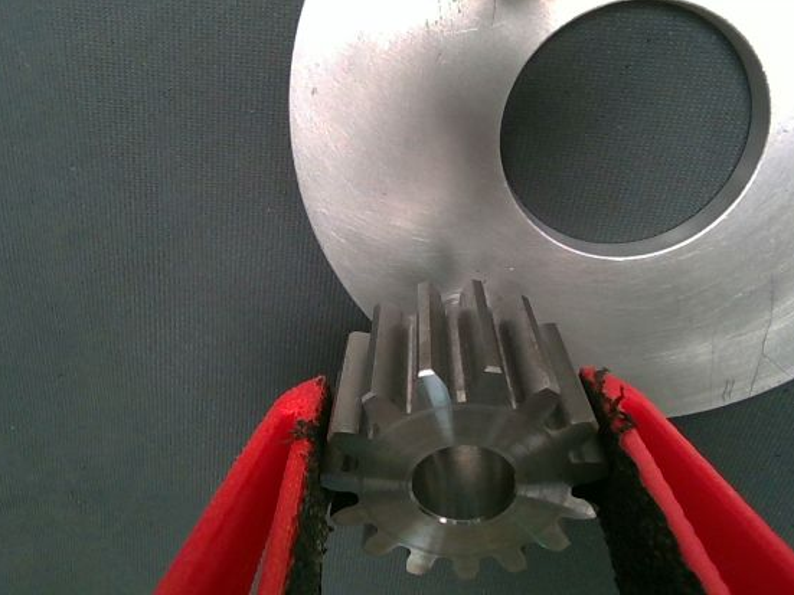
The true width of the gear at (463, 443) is 3.8 centimetres.
